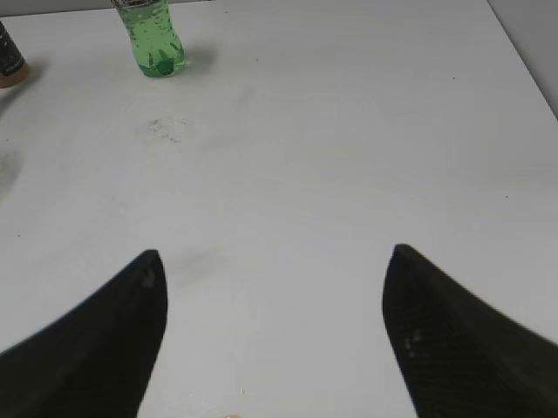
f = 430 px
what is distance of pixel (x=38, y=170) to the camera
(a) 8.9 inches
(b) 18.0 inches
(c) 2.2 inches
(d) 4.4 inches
(b) 18.0 inches
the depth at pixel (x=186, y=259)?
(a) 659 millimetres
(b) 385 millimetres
(b) 385 millimetres
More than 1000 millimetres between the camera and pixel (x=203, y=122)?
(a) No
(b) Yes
(a) No
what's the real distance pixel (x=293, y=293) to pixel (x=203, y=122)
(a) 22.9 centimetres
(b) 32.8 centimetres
(a) 22.9 centimetres
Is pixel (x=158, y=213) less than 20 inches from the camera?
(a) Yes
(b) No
(a) Yes
